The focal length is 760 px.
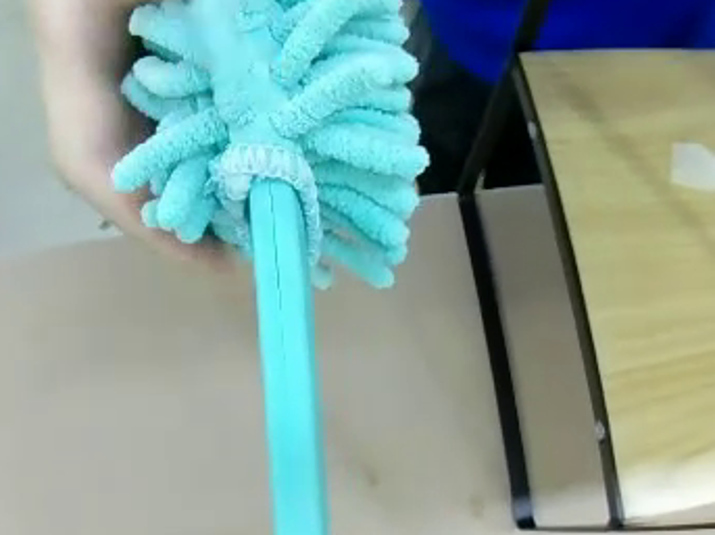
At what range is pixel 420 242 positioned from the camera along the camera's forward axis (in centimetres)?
46.6

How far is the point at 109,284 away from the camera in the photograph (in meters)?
0.451

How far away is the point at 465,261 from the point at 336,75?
1.077 feet

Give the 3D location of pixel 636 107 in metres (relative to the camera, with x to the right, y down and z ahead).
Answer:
(0.123, -0.073, 0.315)

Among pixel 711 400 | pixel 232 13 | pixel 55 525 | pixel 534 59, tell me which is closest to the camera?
pixel 232 13

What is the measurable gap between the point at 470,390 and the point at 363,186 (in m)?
0.304

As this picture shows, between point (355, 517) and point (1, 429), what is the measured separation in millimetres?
222

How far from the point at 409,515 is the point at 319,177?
0.306 m

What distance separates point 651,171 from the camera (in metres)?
0.305

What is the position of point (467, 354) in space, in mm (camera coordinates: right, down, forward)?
(66, 51, 444)

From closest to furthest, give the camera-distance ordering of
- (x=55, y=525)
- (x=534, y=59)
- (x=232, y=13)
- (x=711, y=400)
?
1. (x=232, y=13)
2. (x=711, y=400)
3. (x=534, y=59)
4. (x=55, y=525)

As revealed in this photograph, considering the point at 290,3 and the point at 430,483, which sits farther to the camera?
the point at 430,483

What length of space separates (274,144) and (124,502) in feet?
1.091

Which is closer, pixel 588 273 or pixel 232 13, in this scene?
pixel 232 13

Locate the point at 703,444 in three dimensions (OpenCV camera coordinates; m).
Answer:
(0.137, 0.064, 0.269)

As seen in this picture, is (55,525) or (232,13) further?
(55,525)

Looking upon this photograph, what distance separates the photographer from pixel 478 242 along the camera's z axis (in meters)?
0.465

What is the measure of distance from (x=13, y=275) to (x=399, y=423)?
260 mm

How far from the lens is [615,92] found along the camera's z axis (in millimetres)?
317

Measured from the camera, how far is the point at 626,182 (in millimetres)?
303

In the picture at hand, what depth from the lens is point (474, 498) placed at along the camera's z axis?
0.416m

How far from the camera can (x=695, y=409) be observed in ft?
0.897

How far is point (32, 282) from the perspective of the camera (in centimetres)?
45.0
